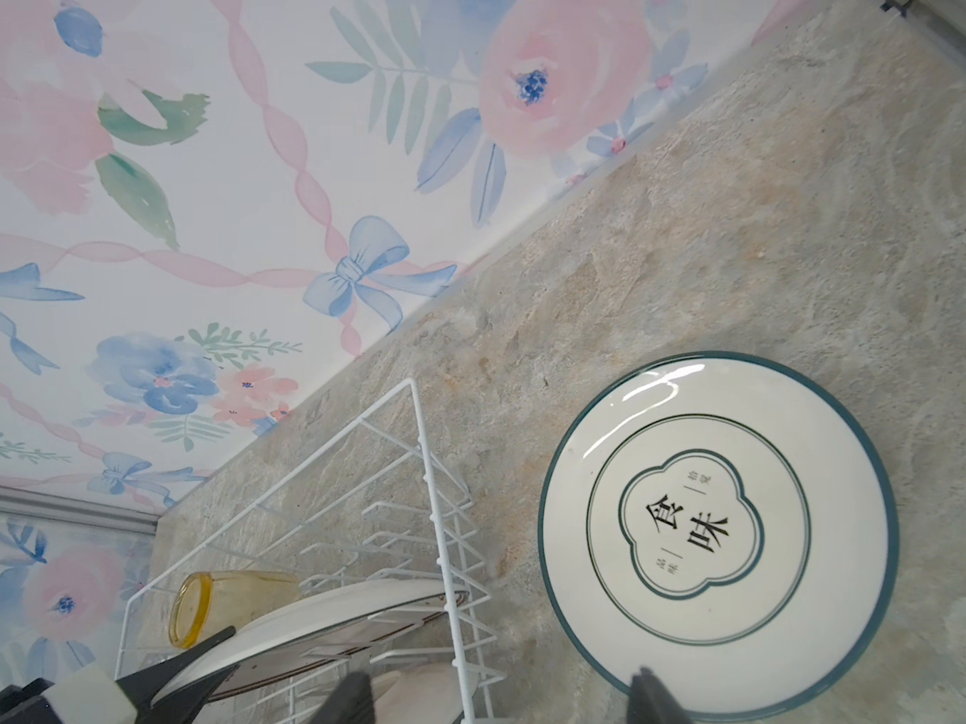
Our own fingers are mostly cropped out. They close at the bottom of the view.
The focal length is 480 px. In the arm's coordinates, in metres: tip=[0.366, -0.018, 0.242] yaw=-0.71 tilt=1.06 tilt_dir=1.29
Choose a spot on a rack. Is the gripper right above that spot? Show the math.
Rack: pixel (352, 520)
Spot straight below the gripper: (743, 681)
Offset right in the picture ≈ -0.358 m
Offset up in the picture ≈ 0.146 m
Picture right, in the arm's axes = (cos(yaw), sin(yaw)) = (cos(-0.71), sin(-0.71)) = (0.758, -0.652)
Picture up, in the arm's axes = (-sin(yaw), cos(yaw)) = (0.652, 0.758)
Move = offset right · picture right + offset up · picture up = -0.358 · (0.758, -0.652) + 0.146 · (0.652, 0.758) = (-0.176, 0.344) m
Target = tip + move = (0.366, -0.018) + (-0.176, 0.344) = (0.190, 0.326) m
Length of the move = √((-0.176)² + 0.344²) = 0.386 m
Lined up (within 0.02 m)? 0.386 ≥ 0.02, so no
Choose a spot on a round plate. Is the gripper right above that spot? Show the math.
Round plate: pixel (717, 508)
Spot straight below the gripper: (743, 681)
Offset right in the picture ≈ 0.005 m (measured parallel to the ground, though from here the point appears left of the landing spot)
Offset up in the picture ≈ 0.088 m
Picture right, in the arm's axes = (cos(yaw), sin(yaw)) = (cos(-0.71), sin(-0.71)) = (0.758, -0.652)
Picture up, in the arm's axes = (-sin(yaw), cos(yaw)) = (0.652, 0.758)
Move = offset right · picture right + offset up · picture up = 0.005 · (0.758, -0.652) + 0.088 · (0.652, 0.758) = (0.061, 0.063) m
Target = tip + move = (0.366, -0.018) + (0.061, 0.063) = (0.427, 0.045) m
Length of the move = √(0.061² + 0.063²) = 0.088 m
Lined up (within 0.02 m)? 0.088 ≥ 0.02, so no
